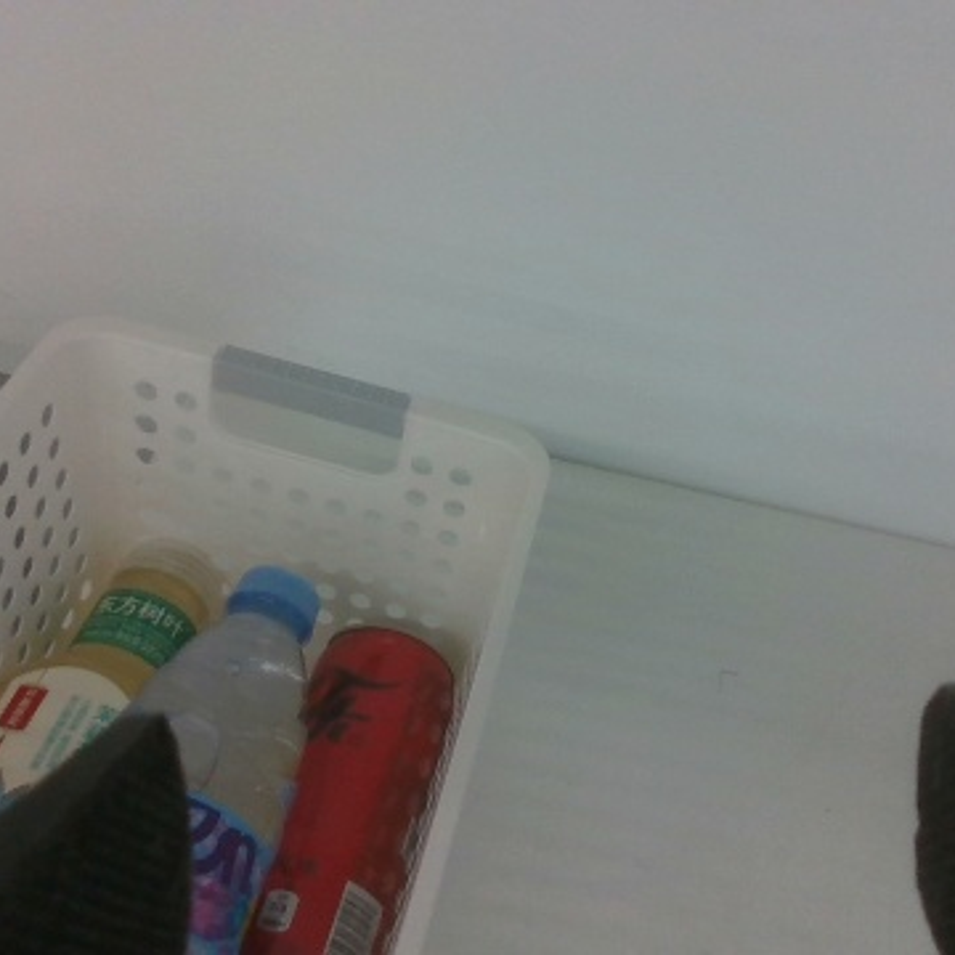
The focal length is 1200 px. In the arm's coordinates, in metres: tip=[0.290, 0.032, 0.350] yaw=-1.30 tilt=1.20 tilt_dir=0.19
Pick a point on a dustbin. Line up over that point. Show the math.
Dustbin: at (470, 574)
Where the gripper would land: below the image
Gap right in the image ≈ 0.026 m
Gap up in the image ≈ 0.257 m
Image right, in the arm's axes = (cos(yaw), sin(yaw)) = (cos(-1.30), sin(-1.30)) = (0.267, -0.964)
Image up, in the arm's axes = (-sin(yaw), cos(yaw)) = (0.964, 0.267)
Move = gap right × image right + gap up × image up = 0.026 × (0.267, -0.964) + 0.257 × (0.964, 0.267) = (0.255, 0.044) m
New position = tip + move = (0.290, 0.032) + (0.255, 0.044) = (0.545, 0.076) m
Distance to move = √(0.255² + 0.044²) = 0.259 m
Lined up to begin with (within 0.02 m)? 0.259 ≥ 0.02, so no
